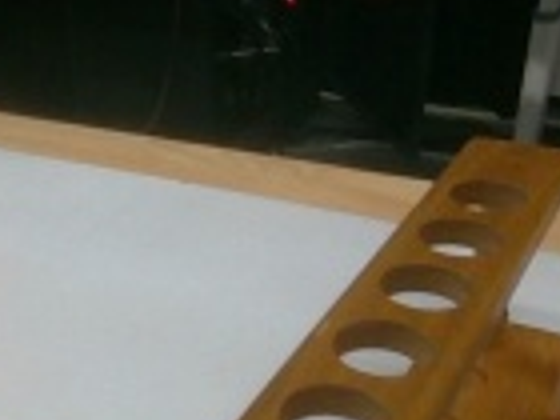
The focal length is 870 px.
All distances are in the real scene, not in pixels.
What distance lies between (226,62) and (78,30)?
345 mm

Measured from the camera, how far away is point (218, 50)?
1.813 m

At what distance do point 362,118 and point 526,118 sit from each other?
1.408 ft

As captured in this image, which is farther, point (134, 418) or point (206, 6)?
point (206, 6)

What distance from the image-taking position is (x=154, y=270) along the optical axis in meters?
0.409

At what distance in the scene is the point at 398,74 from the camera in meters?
1.856

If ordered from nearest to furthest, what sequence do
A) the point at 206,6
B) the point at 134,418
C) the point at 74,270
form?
the point at 134,418
the point at 74,270
the point at 206,6

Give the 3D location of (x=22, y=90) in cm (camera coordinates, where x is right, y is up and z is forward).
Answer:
(-51.1, 24.1, 169.8)

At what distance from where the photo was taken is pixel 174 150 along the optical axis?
0.594 metres

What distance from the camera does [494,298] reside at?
23.2cm

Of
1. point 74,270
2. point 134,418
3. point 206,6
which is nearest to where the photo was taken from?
point 134,418

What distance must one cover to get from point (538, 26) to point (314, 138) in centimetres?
64.9

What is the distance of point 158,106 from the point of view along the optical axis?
1.683 m

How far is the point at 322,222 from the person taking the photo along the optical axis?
456mm

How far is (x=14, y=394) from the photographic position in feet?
1.050

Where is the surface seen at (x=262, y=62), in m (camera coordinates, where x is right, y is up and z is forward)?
(-0.052, 0.326, 2.021)

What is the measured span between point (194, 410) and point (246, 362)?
36 millimetres

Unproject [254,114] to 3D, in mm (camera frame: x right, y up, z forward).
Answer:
(-69, 215, 2052)

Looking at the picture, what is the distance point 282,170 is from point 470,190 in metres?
0.281

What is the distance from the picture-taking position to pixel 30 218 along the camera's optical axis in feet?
1.502

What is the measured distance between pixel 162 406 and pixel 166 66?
4.529ft
